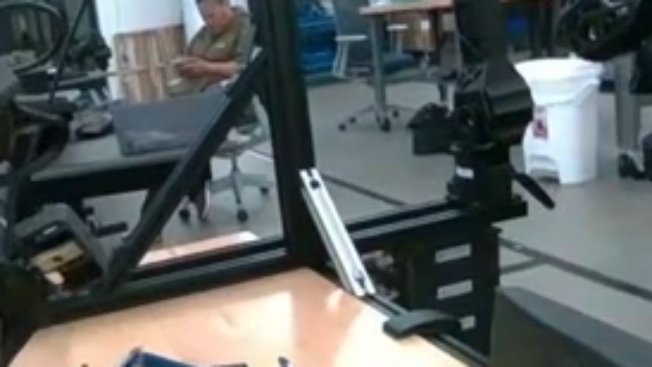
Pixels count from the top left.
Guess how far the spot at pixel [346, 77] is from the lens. Maybe 549.4 cm.
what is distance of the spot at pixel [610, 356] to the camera The spot at pixel [610, 356] sits about 9.0 cm away.
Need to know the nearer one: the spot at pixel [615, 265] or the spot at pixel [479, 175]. The spot at pixel [479, 175] sits closer.
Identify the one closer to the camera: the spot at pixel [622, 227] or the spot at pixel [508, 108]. Pretty sure it's the spot at pixel [508, 108].
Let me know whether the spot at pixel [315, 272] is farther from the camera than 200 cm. no
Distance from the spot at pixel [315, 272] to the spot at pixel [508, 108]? Close to 25.8 cm.
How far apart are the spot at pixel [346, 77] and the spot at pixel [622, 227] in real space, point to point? approx 250.7 cm
